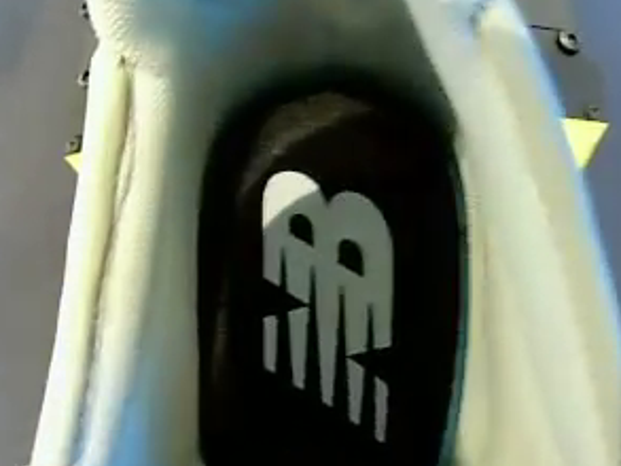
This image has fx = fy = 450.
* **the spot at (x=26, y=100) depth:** 6.9 inches
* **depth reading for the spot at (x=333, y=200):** 4.2 inches
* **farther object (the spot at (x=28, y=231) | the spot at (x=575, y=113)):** the spot at (x=28, y=231)
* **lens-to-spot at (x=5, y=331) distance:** 5.9 inches
